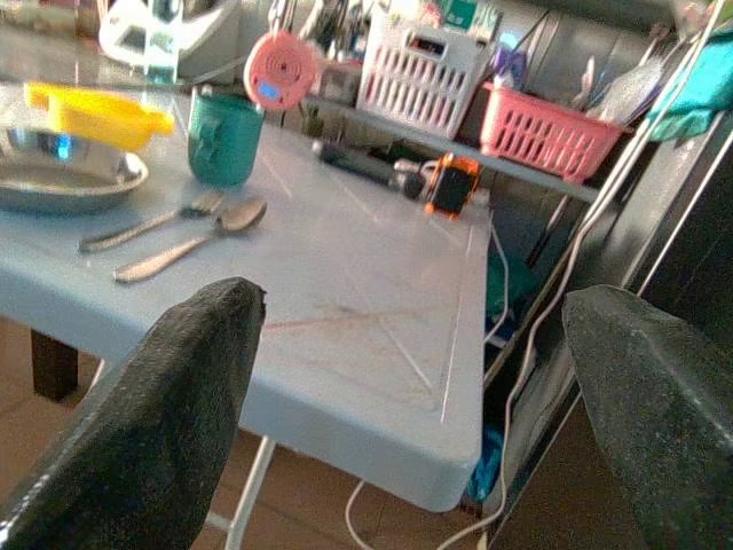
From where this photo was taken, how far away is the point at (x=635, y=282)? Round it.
approx. 77 centimetres
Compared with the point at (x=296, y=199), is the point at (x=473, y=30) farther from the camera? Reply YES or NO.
YES
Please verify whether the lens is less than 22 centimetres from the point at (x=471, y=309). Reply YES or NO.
NO
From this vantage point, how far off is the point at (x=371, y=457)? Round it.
approx. 29 centimetres
